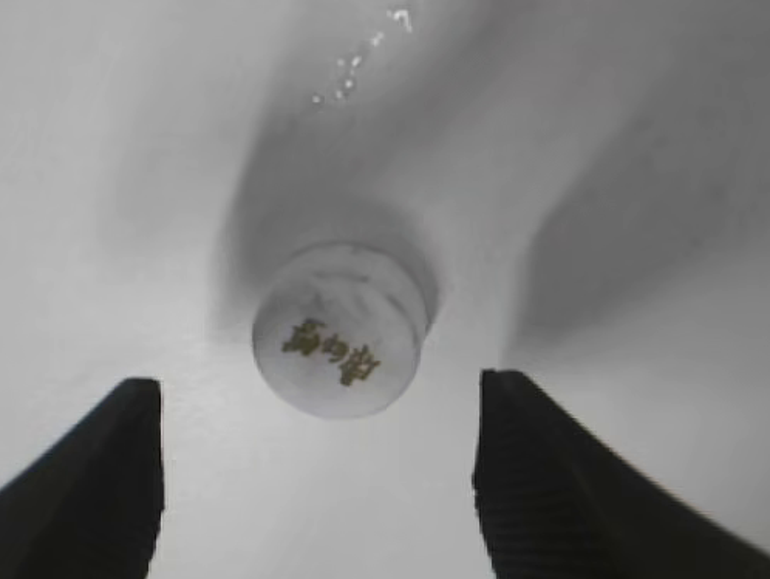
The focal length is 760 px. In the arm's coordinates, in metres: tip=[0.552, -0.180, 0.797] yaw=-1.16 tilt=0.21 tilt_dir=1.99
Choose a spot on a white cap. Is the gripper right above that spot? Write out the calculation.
White cap: at (340, 327)
Where the gripper would land: (331, 397)
Error right in the image ≈ 0.002 m
Error up in the image ≈ 0.014 m
Image right, in the arm's axes = (cos(yaw), sin(yaw)) = (cos(-1.16), sin(-1.16)) = (0.399, -0.917)
Image up, in the arm's axes = (-sin(yaw), cos(yaw)) = (0.917, 0.399)
Move = error right × image right + error up × image up = 0.002 × (0.399, -0.917) + 0.014 × (0.917, 0.399) = (0.014, 0.004) m
New position = tip + move = (0.552, -0.180) + (0.014, 0.004) = (0.566, -0.176) m
Length of the move = √(0.014² + 0.004²) = 0.015 m
Lined up (within 0.02 m)? 0.015 < 0.02, so yes
